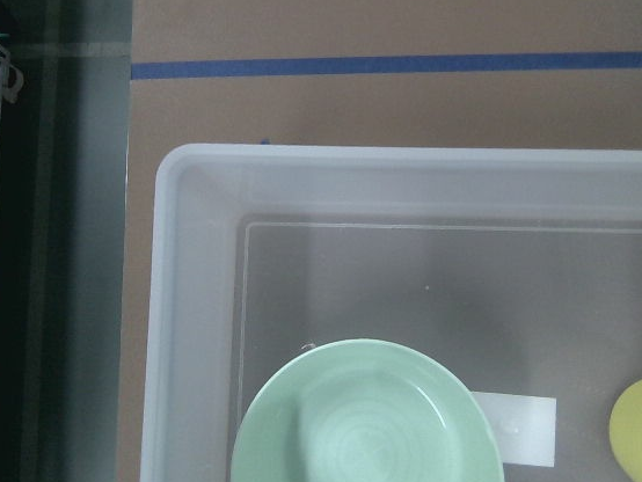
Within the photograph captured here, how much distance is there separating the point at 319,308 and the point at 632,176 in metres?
0.164

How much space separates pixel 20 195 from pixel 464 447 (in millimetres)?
1181

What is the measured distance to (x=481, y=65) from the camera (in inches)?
12.20

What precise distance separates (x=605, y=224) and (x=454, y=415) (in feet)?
0.438

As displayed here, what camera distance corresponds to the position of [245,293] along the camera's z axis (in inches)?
11.94

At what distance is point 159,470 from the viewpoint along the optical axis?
213mm

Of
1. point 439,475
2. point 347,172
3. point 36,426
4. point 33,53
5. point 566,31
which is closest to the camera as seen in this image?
point 347,172

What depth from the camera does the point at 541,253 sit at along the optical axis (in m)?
0.296

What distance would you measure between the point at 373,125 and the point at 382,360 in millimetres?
132

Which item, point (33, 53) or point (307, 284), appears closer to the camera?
point (307, 284)

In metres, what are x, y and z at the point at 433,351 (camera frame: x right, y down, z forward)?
(0.061, 0.060, 0.294)

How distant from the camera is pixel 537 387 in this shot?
289 millimetres

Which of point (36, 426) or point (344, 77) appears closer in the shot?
point (344, 77)

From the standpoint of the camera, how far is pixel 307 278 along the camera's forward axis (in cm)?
30.2

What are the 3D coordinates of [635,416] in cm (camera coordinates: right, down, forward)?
(15.2, 8.5, 26.3)

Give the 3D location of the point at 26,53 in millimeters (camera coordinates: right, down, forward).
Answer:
(-674, -428, 1218)

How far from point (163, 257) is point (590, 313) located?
0.225 meters

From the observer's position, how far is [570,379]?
0.289m

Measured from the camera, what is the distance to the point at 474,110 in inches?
12.12

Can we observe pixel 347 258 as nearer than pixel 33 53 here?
Yes

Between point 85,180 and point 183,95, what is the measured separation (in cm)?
96.5

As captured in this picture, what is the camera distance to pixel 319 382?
0.284 meters

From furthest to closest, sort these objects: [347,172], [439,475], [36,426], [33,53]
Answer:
[33,53]
[36,426]
[439,475]
[347,172]
